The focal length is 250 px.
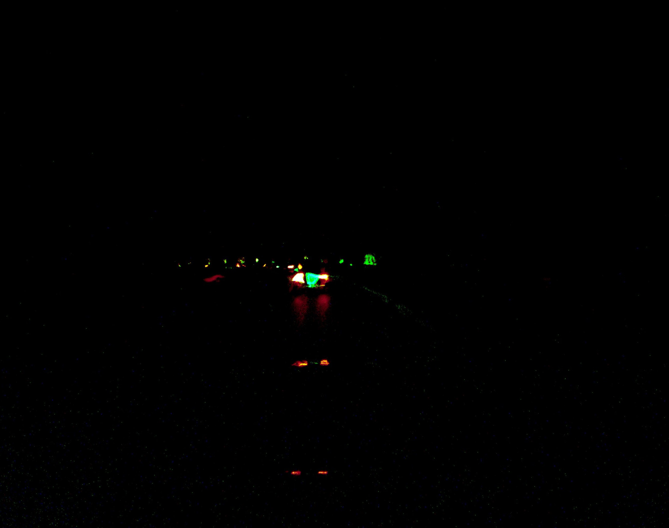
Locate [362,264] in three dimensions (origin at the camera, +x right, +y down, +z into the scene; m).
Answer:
(2.57, 0.24, 28.10)

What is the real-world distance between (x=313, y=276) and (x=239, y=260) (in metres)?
66.1

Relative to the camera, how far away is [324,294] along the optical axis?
12.2 meters

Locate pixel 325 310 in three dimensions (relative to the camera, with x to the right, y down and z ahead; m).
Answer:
(-0.45, 1.54, 8.16)

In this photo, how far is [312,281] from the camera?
40.4 ft

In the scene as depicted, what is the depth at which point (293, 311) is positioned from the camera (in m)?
8.19

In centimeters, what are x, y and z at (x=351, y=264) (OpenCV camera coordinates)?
(158, 20, 3105)

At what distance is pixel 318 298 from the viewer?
11.2m

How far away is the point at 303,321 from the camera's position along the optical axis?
271 inches

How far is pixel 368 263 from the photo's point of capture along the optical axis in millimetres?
28150

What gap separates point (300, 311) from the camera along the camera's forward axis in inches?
316

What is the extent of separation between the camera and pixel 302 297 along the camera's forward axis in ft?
38.4

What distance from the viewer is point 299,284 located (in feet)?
40.2

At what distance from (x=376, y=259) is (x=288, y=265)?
31803 millimetres
